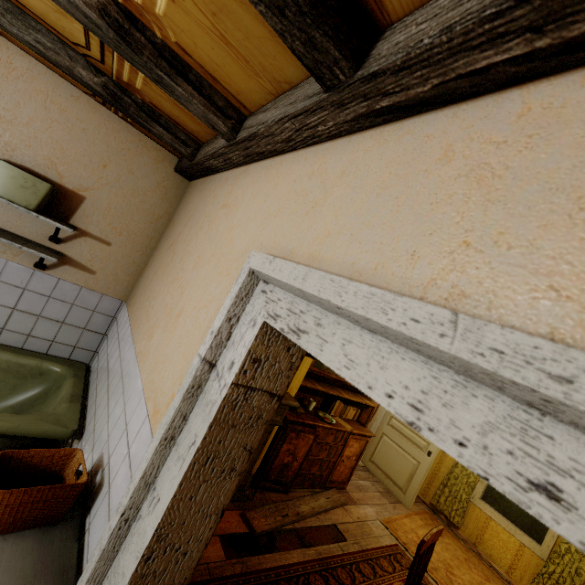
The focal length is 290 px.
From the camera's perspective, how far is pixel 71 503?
50.9 inches

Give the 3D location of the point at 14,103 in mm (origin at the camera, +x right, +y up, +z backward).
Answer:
(-2043, 1385, -2146)

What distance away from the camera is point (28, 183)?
2070 millimetres

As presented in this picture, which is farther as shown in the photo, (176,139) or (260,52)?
(176,139)

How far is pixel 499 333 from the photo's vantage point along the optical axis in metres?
0.39

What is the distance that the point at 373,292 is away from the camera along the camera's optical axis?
57 centimetres

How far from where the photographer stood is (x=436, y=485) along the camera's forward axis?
5.43m

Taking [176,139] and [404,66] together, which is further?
[176,139]

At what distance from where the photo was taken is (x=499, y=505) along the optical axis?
188 inches

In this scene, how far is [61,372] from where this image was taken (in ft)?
8.37

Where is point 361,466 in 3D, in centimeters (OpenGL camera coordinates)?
(133, -336, -564)

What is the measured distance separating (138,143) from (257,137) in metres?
1.85

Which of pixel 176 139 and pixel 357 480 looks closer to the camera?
pixel 176 139

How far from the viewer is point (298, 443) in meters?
3.67

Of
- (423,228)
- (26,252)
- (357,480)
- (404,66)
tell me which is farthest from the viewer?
(357,480)

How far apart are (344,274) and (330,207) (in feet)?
0.89

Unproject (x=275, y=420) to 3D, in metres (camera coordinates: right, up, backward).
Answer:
(-0.19, -1.41, -3.24)

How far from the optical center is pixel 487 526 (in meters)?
4.71

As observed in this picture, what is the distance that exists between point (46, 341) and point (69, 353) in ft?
0.70

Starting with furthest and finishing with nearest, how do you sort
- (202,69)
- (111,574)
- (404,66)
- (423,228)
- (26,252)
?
(26,252)
(202,69)
(111,574)
(404,66)
(423,228)

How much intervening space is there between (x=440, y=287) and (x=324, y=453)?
13.7 feet

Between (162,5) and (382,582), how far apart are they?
4.78 m

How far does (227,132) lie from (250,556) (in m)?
3.43
